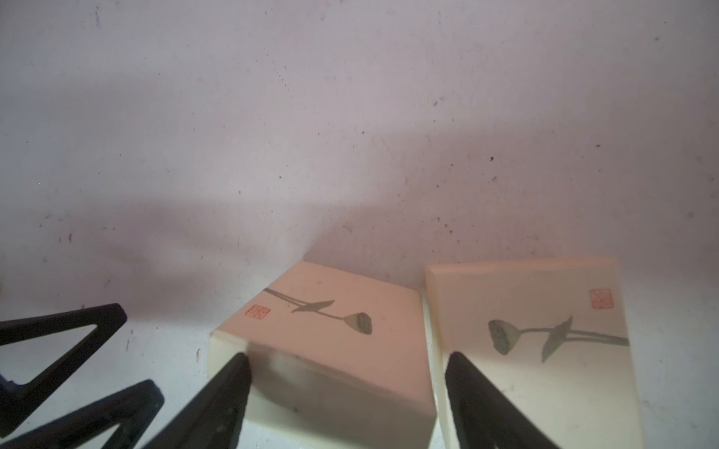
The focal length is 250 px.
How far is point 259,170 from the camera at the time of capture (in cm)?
19.8

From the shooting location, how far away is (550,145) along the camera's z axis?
6.49 inches

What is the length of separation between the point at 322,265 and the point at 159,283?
0.140 metres

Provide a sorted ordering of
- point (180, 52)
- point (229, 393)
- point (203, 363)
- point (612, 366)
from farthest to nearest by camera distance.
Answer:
point (180, 52) → point (203, 363) → point (612, 366) → point (229, 393)

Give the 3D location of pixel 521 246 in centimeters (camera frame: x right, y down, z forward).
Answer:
(11.2, 1.3, 16.3)

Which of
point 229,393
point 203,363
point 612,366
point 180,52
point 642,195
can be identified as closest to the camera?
point 229,393

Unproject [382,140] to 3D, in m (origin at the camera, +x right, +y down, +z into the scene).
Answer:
(0.024, -0.057, 0.183)

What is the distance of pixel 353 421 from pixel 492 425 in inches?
1.72

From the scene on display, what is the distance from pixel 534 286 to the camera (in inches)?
5.11

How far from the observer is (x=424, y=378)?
0.305 feet

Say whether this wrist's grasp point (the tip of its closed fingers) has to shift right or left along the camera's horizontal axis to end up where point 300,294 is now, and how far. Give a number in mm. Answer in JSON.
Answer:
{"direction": "left", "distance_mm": 27}

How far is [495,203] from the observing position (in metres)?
0.168

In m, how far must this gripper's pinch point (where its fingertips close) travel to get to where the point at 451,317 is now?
0.069

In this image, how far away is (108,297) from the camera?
21.5 centimetres

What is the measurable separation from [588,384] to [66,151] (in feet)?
1.371

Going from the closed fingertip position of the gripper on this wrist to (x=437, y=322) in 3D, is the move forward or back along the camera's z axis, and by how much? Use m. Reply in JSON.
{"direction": "forward", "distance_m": 0.045}

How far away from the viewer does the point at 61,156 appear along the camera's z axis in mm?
234

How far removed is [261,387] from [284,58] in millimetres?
212

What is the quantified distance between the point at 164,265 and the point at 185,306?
3.6cm

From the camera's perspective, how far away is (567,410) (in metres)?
0.122

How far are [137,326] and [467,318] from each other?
252mm

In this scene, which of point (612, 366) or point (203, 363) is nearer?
point (612, 366)

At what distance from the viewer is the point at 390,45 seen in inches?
7.42

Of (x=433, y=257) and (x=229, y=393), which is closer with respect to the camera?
(x=229, y=393)

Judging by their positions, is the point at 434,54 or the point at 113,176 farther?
the point at 113,176

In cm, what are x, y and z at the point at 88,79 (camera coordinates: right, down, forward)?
(-24.5, -12.7, 23.6)

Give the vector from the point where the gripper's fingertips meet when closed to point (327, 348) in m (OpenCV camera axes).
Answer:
(-0.009, -0.006, 0.003)
